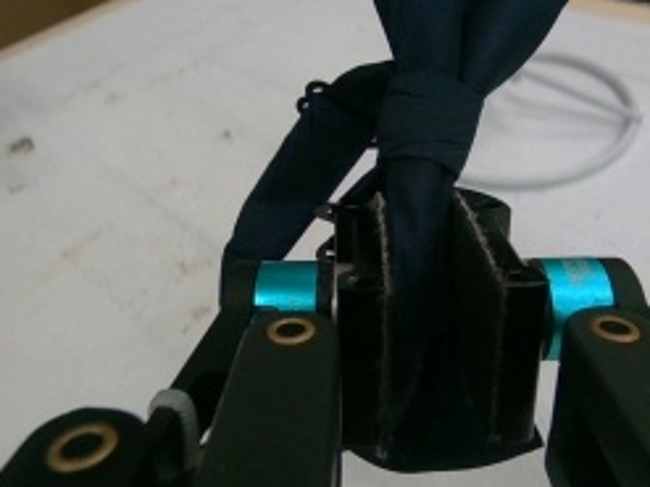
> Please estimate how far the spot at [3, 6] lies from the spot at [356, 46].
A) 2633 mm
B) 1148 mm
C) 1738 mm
C
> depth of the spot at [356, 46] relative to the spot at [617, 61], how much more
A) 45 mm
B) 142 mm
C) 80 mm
C
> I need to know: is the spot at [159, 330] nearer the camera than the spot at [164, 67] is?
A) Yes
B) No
A
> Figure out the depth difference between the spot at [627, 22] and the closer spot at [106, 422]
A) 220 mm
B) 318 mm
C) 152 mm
B
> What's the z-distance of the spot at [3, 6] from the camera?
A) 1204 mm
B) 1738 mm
B
